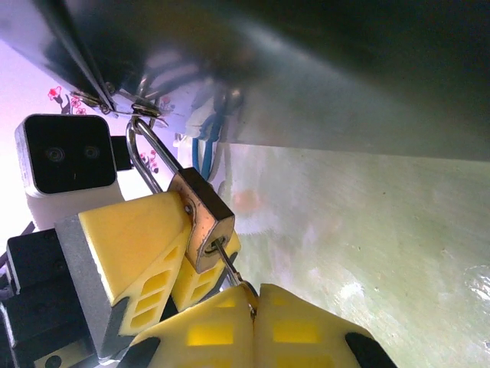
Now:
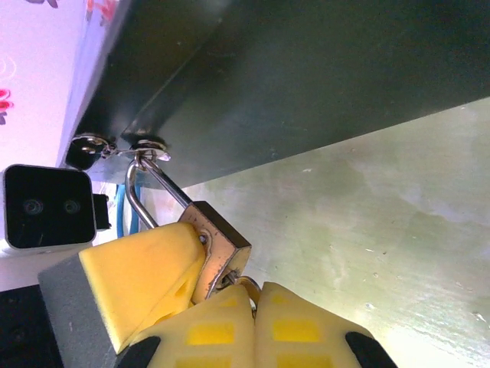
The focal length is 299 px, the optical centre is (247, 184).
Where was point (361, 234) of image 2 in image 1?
out of view
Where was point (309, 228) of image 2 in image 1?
[416, 218]
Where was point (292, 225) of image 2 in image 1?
[390, 205]
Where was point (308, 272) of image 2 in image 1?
[402, 269]
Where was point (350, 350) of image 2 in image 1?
on the gripper
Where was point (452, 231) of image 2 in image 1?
out of view
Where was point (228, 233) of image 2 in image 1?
on the gripper
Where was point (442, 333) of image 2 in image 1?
out of view
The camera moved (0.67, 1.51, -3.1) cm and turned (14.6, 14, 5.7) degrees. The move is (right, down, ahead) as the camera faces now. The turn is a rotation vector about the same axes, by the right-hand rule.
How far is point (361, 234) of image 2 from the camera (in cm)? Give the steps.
In image 1: out of view, so can't triangulate
Depth ≈ 12.5 cm
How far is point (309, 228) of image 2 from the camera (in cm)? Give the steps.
In image 1: (416, 218)
Lens distortion: small
Without the rotation = (416, 218) rotated by (-14.6, -14, -5.7) degrees = (342, 279)
Disparity in y = 279 - 228 = 51 px
Pixels from centre = 279 - 184 = 95 px
Depth = (focal length · move down - pixels from centre · move ahead) / disparity = (299 · 1.51 - 95 · (-3.1)) / 51 = (451.49 - (-294.5)) / 51 = 745.99 / 51 = 14.6 cm
